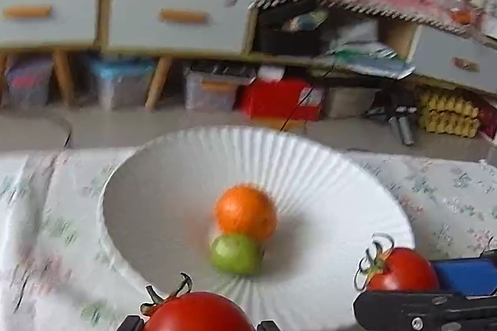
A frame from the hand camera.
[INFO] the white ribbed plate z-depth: 297 millimetres
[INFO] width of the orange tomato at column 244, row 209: 43 millimetres
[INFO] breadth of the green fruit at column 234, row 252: 33 millimetres
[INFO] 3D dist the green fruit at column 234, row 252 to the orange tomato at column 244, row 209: 32 millimetres
